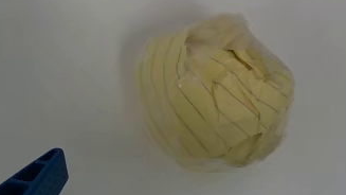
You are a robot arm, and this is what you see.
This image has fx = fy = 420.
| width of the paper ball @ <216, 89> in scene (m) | 0.063 |
